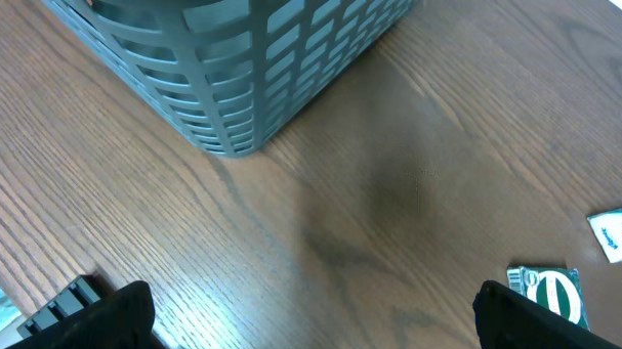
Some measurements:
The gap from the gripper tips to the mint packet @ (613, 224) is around forty-two centimetres.
